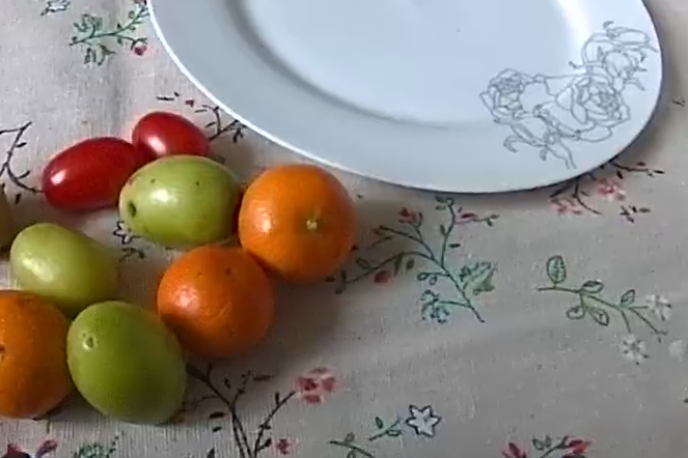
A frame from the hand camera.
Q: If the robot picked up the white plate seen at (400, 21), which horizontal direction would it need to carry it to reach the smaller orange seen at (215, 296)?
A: left
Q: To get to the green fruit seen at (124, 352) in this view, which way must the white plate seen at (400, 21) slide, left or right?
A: left
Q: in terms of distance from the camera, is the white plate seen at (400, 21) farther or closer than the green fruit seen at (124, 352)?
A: farther
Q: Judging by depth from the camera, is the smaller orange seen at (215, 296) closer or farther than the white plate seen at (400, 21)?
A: closer
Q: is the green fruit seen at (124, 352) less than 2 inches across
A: yes
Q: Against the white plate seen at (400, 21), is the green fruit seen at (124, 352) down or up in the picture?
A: down
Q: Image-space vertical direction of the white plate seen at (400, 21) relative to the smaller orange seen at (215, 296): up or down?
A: up
